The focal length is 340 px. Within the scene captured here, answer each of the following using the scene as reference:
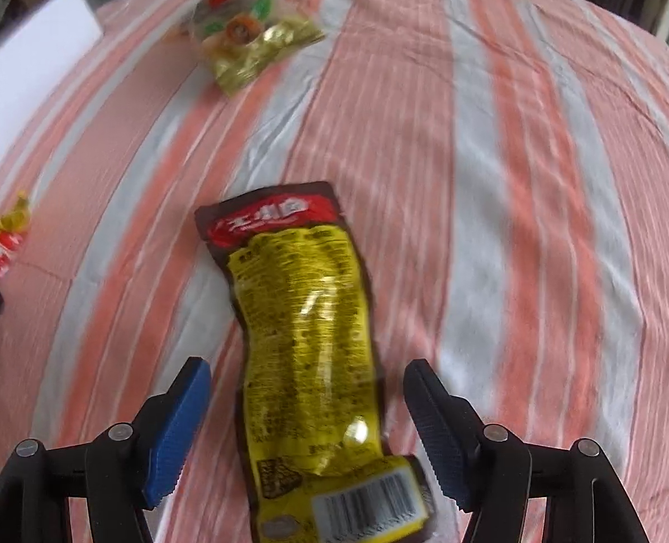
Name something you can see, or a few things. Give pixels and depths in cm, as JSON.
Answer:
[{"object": "dark pouch", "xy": [309, 340], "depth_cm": 11.2}]

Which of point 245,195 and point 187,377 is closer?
point 187,377

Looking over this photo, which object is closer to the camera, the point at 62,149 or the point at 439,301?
the point at 439,301

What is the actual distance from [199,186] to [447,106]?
5.65 inches

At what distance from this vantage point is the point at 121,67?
241mm

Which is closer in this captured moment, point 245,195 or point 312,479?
point 312,479

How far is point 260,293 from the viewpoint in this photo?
12.5 cm

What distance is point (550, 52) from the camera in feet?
0.648

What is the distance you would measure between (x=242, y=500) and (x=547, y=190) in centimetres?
19.4

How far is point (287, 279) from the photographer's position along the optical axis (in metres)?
0.121

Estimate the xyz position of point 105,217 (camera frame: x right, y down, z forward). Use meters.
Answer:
(-0.131, -0.031, 0.165)

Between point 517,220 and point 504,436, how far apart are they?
4.07 inches

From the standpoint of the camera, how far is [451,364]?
0.121 m

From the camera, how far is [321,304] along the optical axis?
0.119 meters

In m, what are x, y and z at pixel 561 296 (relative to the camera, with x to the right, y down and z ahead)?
(0.099, 0.010, 0.127)

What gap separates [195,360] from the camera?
0.353 ft

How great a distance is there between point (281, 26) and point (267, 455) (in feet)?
0.692

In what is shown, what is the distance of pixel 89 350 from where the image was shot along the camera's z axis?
134mm
